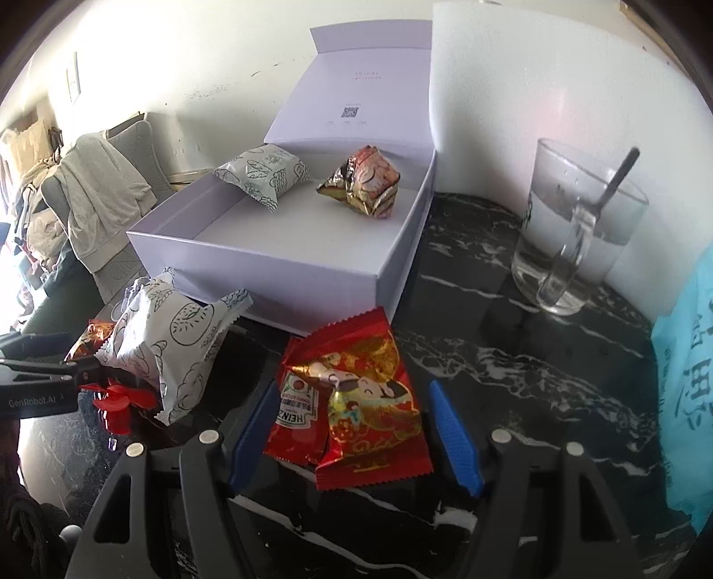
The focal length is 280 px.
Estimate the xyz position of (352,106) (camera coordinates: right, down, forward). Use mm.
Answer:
(-3, -253, 275)

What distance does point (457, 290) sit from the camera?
189mm

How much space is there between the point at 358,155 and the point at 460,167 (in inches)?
4.68

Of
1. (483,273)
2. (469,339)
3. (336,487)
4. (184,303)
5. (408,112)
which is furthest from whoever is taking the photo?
(408,112)

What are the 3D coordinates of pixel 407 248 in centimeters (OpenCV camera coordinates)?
(3.5, -3.9, 17.5)

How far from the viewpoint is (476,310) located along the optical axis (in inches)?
6.88

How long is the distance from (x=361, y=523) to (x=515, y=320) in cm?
15.8

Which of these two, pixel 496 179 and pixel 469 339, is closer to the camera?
pixel 469 339

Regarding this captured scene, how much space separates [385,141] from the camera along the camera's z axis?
25.9 centimetres

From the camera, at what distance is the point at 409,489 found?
0.345 feet

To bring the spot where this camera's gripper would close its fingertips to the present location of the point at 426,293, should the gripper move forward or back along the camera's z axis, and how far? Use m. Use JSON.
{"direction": "forward", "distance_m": 0.058}

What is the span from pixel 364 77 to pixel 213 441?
420 millimetres

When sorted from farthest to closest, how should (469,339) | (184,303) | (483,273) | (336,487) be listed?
(483,273), (469,339), (184,303), (336,487)

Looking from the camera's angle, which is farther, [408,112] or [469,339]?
[408,112]

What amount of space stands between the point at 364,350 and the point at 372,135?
25.5 centimetres

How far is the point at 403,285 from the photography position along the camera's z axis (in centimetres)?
18.8

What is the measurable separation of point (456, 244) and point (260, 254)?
171 millimetres

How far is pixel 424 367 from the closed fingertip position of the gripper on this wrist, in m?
0.044

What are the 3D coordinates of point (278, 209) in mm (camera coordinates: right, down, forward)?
(-81, -106, 273)

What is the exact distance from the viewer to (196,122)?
606 millimetres

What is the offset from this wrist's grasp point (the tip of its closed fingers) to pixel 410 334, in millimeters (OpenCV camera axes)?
(33, -21, 36)

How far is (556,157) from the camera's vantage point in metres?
0.103

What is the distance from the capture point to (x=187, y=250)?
0.148m

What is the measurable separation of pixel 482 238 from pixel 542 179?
0.109m

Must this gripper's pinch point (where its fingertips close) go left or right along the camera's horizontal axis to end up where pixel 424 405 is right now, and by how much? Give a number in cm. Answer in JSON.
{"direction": "right", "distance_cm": 3.6}

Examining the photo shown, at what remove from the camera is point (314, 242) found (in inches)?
8.95

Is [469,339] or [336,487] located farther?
[469,339]
